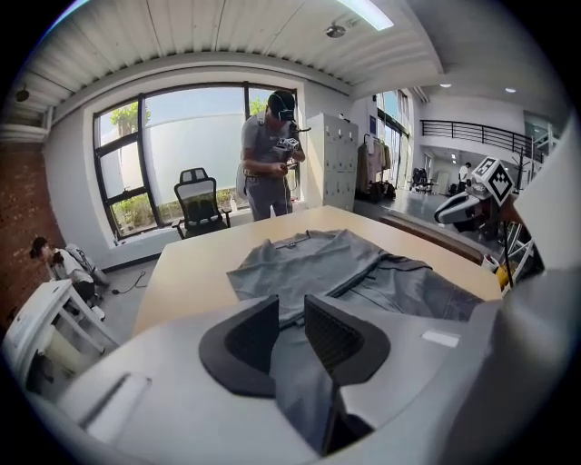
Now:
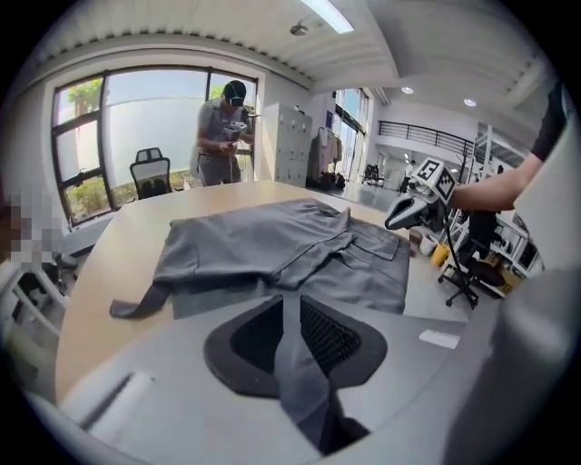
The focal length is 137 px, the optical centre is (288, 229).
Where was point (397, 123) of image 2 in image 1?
[440, 121]
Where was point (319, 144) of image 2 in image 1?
[365, 153]
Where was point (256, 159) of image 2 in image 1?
[302, 174]
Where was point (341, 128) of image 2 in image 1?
[385, 132]
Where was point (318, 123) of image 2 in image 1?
[363, 131]
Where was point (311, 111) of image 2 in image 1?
[355, 118]
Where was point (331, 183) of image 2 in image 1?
[380, 194]
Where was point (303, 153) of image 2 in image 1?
[352, 164]
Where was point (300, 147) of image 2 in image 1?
[348, 158]
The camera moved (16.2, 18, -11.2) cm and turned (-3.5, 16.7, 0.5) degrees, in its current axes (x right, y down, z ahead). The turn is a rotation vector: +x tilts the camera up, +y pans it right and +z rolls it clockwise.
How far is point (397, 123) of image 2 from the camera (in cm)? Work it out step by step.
Match in image 1: (440, 121)
Lens distortion: too large to triangulate
Estimated depth ≈ 448.8 cm
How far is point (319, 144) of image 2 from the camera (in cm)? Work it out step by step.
Match in image 1: (365, 153)
Lens distortion: too large to triangulate
Estimated depth ≈ 295.1 cm
